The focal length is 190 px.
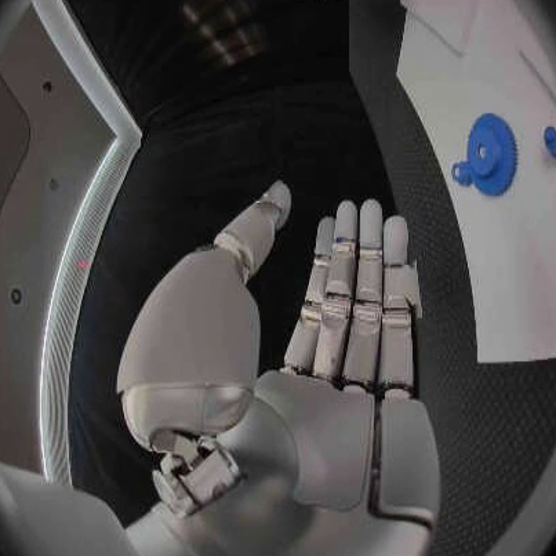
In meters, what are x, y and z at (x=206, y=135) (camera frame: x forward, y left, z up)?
(0.991, 0.445, 0.704)

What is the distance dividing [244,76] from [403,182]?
4.195 feet

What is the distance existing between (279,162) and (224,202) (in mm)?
293

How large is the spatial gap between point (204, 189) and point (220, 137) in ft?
1.028

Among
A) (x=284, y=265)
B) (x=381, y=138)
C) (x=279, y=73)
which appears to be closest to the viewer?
(x=381, y=138)

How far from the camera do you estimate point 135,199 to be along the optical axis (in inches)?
40.62

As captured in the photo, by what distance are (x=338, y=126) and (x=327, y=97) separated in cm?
23.2

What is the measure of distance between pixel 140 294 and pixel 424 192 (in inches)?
43.90

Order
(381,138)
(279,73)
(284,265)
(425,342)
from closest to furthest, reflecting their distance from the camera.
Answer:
1. (425,342)
2. (381,138)
3. (284,265)
4. (279,73)

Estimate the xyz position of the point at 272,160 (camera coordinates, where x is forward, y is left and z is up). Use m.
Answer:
(0.811, 0.025, 0.435)

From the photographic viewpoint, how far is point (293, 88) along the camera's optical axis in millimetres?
927

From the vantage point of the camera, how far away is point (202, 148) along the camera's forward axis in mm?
967

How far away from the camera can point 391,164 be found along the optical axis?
1.031 ft

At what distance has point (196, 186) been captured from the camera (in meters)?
0.889

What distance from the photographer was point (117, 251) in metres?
0.952

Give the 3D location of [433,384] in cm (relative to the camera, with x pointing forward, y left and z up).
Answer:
(21.5, -23.7, -13.3)

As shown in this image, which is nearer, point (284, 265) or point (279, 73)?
point (284, 265)

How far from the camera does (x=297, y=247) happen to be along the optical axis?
678mm

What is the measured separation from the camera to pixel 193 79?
0.972 meters

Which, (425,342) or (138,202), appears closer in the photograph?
(425,342)

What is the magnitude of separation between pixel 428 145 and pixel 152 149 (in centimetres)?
165.7

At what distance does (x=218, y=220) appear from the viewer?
0.798 meters

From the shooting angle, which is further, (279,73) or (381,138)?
(279,73)
